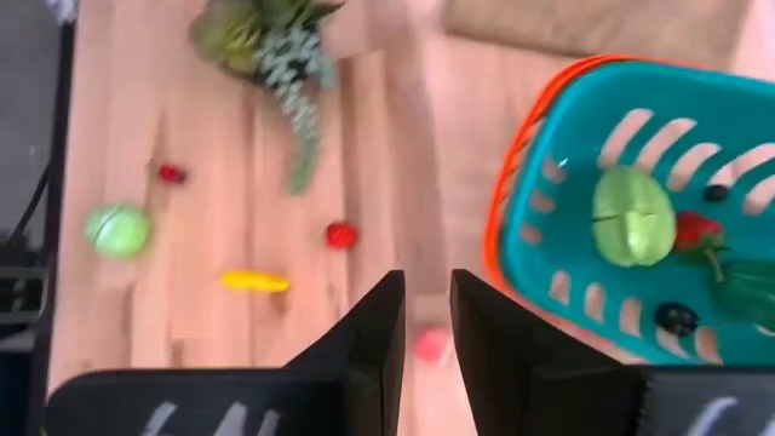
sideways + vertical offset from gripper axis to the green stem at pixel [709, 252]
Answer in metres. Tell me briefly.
Move 0.203 metres to the right and 0.060 metres down.

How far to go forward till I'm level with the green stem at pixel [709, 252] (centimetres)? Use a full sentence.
The along-axis distance from the fingertips to the green stem at pixel [709, 252] works out to 14.5 centimetres.

